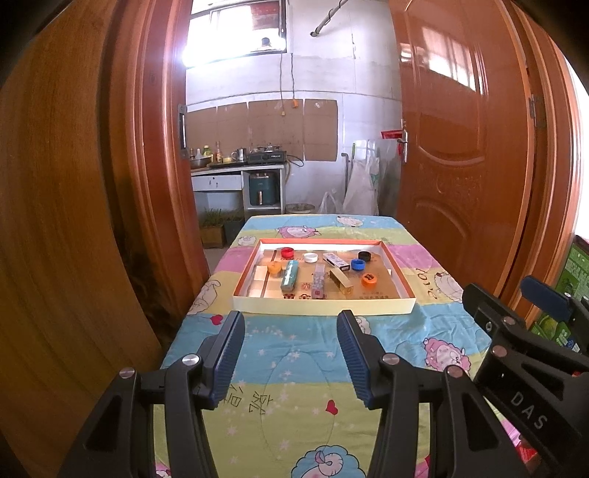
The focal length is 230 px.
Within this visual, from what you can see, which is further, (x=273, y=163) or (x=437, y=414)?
(x=273, y=163)

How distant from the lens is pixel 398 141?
101.6cm

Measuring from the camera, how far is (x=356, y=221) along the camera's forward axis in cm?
75.3

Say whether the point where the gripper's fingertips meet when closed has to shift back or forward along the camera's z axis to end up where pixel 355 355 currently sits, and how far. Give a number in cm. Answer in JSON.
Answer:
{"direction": "back", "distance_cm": 4.5}

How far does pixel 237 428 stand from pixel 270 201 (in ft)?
6.20

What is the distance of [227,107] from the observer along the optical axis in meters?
1.90

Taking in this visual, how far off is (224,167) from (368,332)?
1778 mm

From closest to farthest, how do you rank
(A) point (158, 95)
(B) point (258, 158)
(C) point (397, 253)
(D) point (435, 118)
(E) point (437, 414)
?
(E) point (437, 414) → (A) point (158, 95) → (C) point (397, 253) → (D) point (435, 118) → (B) point (258, 158)

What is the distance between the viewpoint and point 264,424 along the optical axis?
0.640 feet

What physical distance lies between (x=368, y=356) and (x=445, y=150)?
96.6 cm

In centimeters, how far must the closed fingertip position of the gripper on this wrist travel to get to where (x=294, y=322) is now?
22.2

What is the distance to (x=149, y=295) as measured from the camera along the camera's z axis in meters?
0.28

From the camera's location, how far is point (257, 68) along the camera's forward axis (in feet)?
5.58

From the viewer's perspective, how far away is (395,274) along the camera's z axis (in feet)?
1.38

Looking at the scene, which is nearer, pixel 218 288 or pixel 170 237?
pixel 170 237

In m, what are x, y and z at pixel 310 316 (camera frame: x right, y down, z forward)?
(0.029, 0.095, 0.352)

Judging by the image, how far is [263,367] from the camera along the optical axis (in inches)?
10.51

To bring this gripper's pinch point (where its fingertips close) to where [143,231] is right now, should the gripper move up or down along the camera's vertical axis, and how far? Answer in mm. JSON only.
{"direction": "up", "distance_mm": 72}

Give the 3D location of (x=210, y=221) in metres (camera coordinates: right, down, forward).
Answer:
(-0.806, -0.348, 2.083)

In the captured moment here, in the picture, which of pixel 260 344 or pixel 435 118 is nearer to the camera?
pixel 260 344

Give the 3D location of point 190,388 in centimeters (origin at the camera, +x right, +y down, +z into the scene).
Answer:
(-3.5, 4.4, 6.1)

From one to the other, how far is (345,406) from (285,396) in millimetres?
71

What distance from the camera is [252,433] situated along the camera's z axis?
18.3 centimetres

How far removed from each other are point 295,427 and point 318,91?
246.7cm

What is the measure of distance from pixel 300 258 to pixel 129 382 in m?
0.47

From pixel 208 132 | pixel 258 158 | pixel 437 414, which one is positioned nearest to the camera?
pixel 437 414

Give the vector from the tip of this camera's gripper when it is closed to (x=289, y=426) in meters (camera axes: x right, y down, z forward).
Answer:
(-0.004, 0.148, 0.063)
